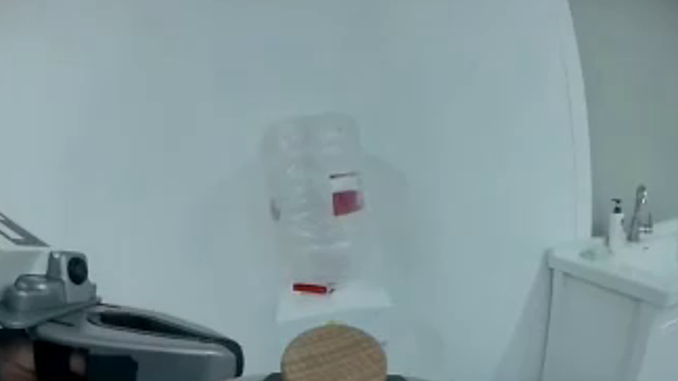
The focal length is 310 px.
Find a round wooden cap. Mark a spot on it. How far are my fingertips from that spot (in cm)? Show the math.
Where the fingertips would meet: at (324, 375), depth ≈ 10.7 cm
Round wooden cap: at (333, 375), depth ≈ 9.4 cm
Ahead = object depth - fingertip depth = 9.4 - 10.7 = -1.3 cm
Right of the fingertips ≈ 0.4 cm
Down from the fingertips ≈ -0.6 cm
Straight-line distance = √(ahead² + right² + down²) = √((-1.3)² + 0.4² + (-0.6)²) = 1.5 cm
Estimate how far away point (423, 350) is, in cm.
114.2
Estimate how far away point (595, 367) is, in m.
0.918
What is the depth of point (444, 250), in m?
1.094
